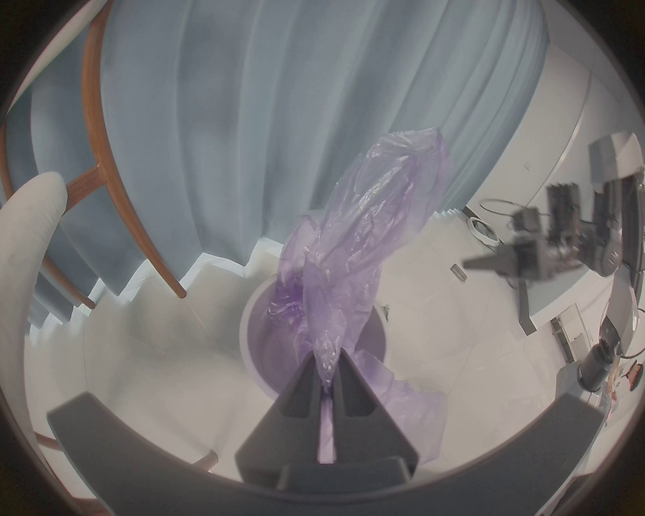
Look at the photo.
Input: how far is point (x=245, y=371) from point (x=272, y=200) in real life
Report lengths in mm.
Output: 440 mm
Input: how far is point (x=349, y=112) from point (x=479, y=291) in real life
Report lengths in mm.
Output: 1124 mm
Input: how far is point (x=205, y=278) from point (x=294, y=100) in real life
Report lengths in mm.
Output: 512 mm
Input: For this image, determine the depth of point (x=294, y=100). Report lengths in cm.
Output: 26.3 cm
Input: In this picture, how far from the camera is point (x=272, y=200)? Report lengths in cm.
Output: 45.0 cm
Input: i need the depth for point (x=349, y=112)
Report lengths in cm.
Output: 36.8 cm
